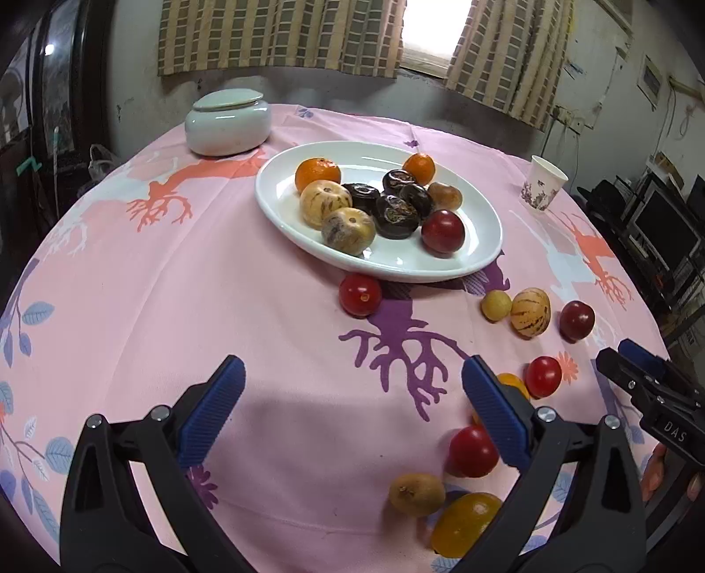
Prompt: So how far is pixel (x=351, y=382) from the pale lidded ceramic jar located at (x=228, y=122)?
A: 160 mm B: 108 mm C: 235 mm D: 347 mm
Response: D

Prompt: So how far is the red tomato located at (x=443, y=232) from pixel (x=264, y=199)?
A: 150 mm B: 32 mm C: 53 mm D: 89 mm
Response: A

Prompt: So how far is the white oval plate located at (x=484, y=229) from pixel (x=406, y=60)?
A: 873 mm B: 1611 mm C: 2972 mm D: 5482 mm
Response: A

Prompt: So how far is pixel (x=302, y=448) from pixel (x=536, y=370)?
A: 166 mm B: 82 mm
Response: A

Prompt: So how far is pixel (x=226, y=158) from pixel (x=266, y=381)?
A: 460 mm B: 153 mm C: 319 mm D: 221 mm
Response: C

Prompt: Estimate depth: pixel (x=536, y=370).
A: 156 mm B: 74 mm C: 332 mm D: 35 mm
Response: A

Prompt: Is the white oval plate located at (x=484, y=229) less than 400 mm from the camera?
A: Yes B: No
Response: A

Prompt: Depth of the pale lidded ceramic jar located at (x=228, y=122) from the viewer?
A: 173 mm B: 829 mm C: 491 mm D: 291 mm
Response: D

